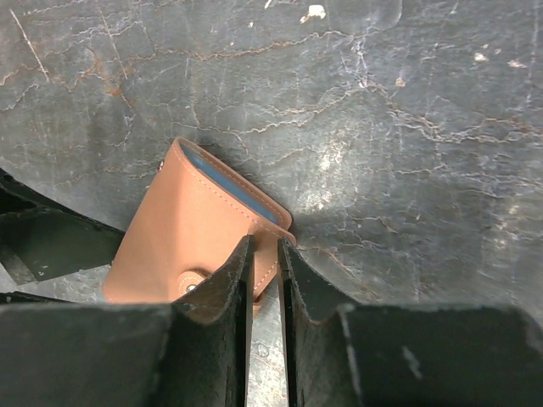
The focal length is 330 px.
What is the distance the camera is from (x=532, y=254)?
0.366 feet

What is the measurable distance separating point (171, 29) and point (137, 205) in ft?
0.349

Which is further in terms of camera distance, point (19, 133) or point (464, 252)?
point (19, 133)

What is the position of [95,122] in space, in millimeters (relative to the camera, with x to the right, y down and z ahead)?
(-117, -55, 221)

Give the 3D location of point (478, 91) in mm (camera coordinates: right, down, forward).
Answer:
(71, -38, 112)

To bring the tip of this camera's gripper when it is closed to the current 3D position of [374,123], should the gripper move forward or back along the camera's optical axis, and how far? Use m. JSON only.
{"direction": "back", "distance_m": 0.019}

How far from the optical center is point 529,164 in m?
0.108

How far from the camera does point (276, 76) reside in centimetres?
14.9

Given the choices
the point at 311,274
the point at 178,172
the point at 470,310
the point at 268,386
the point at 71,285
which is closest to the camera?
the point at 470,310

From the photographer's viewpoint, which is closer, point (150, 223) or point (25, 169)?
point (150, 223)

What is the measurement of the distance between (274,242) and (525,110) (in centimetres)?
10.2

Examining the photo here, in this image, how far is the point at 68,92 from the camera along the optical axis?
23.2 centimetres

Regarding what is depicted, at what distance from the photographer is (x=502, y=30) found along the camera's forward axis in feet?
0.348

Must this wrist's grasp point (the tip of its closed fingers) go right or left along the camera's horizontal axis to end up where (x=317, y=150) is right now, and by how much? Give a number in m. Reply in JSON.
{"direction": "right", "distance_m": 0.023}

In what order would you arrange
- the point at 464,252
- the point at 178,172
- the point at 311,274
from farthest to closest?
the point at 178,172 > the point at 464,252 > the point at 311,274

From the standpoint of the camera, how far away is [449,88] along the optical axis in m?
0.116

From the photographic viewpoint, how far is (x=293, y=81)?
5.70 inches

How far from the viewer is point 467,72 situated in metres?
0.112

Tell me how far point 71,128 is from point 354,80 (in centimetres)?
20.5

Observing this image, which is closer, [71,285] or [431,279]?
[431,279]

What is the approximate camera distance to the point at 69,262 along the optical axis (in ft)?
0.663

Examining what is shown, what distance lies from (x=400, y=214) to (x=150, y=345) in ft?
0.389

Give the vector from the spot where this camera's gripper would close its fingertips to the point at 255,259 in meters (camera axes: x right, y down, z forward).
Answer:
(-0.004, 0.007, 0.000)

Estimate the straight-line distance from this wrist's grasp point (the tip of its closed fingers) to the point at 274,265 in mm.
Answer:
11

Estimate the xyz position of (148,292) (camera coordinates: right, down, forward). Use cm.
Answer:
(-6.7, 4.9, 18.3)

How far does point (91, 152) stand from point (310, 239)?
6.68 inches

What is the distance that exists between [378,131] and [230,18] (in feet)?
0.293
